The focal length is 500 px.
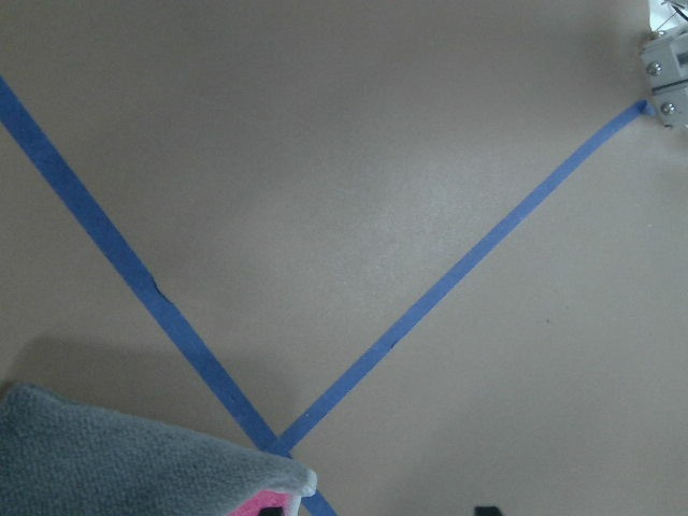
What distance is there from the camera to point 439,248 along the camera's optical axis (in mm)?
294

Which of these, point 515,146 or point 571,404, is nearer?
point 515,146

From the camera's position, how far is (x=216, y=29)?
0.23 m

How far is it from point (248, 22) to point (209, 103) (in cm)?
4.6

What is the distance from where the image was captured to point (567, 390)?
1.132ft

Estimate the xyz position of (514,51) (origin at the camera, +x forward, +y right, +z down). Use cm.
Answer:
(32.0, 10.9, -13.4)

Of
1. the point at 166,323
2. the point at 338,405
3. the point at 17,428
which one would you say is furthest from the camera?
the point at 338,405

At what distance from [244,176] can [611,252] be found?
27.6 cm

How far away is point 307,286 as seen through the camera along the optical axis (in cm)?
25.5

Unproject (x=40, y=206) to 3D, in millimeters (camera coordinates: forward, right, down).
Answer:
(200, -122, -21)

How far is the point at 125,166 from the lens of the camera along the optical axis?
8.46 inches

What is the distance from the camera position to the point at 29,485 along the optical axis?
0.610 ft

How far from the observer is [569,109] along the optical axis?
344 mm

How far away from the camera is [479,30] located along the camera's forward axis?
0.31 metres

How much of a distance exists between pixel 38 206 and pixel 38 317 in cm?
4.5

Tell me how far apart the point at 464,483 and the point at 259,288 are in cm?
17.9

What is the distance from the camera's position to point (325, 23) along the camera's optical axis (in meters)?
0.26

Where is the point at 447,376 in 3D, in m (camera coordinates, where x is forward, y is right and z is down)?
(0.297, 0.062, 0.070)

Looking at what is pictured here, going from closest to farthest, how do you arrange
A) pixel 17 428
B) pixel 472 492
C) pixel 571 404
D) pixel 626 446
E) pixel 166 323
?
1. pixel 17 428
2. pixel 166 323
3. pixel 472 492
4. pixel 571 404
5. pixel 626 446

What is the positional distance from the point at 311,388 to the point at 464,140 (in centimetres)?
17.1

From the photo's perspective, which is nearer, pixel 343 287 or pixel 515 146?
pixel 343 287

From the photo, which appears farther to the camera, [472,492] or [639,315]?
[639,315]

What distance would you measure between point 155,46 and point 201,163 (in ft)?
0.18
